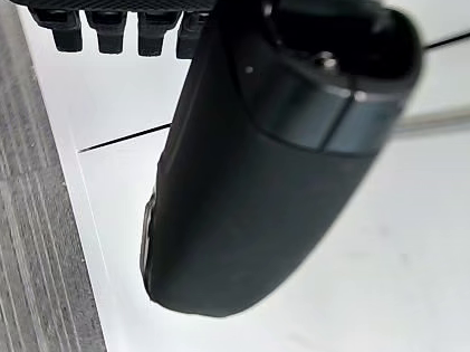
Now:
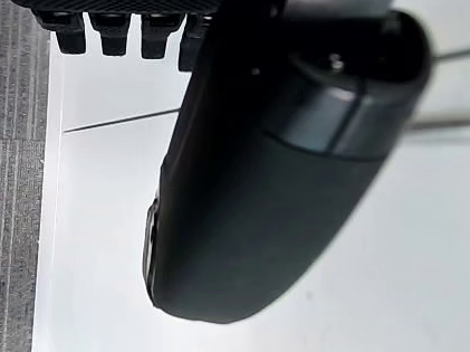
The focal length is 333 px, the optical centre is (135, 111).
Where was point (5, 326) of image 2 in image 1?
[78, 347]
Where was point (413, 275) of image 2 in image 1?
out of view
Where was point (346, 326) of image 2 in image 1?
[437, 276]
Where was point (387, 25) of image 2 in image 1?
on the gripper
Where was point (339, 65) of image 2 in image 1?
on the gripper
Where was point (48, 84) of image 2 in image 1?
[46, 108]
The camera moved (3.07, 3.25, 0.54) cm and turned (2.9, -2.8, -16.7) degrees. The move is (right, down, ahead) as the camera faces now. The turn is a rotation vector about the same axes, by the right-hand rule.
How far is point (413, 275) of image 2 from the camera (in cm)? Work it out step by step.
In image 1: out of view, so can't triangulate
Depth ≈ 11.5 cm
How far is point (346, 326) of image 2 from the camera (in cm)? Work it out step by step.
In image 1: (437, 276)
Lens distortion: small
Without the rotation = (437, 276) rotated by (-2.9, 2.8, 16.7) degrees = (410, 395)
Disparity in y = 395 - 326 = 69 px
Pixels from centre = 395 - 111 = 284 px
Depth = (focal length * move down - pixels from centre * move ahead) / disparity = (333 * 3.25 - 284 * 0.54) / 69 = (1082.25 - 153.36) / 69 = 928.89 / 69 = 13.5 cm
